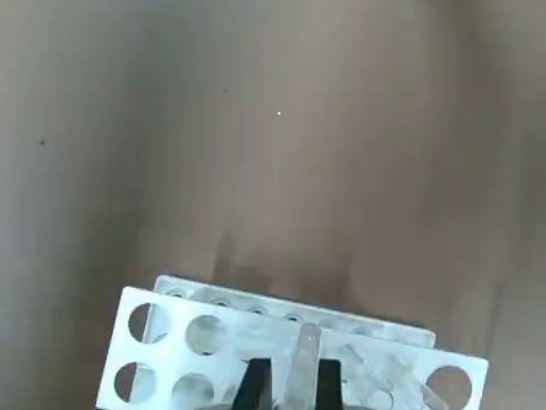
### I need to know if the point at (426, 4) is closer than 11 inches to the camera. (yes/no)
No.

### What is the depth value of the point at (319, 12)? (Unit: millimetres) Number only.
389

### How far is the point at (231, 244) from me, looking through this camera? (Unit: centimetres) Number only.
37.5

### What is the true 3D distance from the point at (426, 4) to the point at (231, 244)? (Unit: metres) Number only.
0.254

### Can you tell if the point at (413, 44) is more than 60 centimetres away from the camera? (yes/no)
No.

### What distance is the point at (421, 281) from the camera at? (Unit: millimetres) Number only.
378

